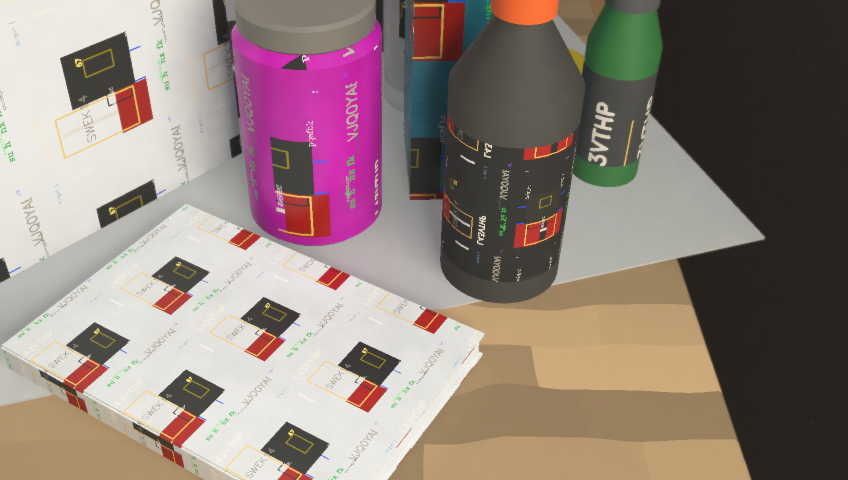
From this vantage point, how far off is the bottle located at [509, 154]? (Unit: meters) 0.452
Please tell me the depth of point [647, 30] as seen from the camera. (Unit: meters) 0.533
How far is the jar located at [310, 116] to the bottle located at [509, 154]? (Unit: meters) 0.102
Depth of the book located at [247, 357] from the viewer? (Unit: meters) 0.459
